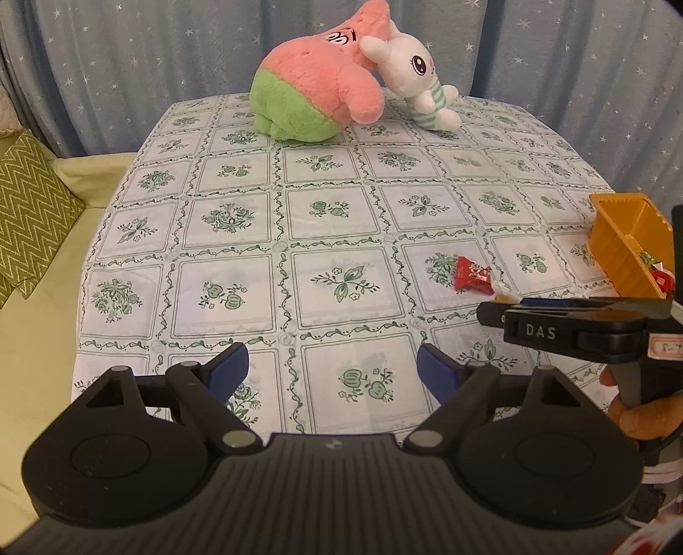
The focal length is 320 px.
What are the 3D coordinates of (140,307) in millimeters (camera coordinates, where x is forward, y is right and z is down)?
(235, -164, 32)

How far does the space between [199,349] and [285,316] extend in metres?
0.072

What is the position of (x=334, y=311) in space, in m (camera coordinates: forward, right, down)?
(0.247, 0.002, 0.032)

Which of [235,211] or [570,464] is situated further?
[235,211]

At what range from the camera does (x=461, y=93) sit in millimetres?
591

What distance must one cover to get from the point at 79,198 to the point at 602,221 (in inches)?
49.58

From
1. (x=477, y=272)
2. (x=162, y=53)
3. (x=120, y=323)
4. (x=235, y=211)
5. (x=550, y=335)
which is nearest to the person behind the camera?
(x=550, y=335)

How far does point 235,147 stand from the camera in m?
0.389

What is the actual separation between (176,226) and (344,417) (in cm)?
23.8

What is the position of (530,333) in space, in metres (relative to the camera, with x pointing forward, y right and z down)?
(0.155, 0.114, 0.036)

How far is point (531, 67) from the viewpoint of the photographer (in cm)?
55.1

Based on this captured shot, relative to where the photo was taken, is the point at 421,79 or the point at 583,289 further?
the point at 421,79

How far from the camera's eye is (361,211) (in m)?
0.317

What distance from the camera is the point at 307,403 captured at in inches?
7.95

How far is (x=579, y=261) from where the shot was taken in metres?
0.295

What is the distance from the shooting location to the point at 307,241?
0.948 ft

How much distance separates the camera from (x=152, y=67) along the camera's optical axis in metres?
0.614

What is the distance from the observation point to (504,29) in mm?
504

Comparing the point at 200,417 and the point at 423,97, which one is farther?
the point at 423,97

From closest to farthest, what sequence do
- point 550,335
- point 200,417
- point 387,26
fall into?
point 200,417, point 550,335, point 387,26

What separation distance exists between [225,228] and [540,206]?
1.252 feet

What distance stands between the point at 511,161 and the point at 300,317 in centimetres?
39.6

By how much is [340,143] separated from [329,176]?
0.082 metres
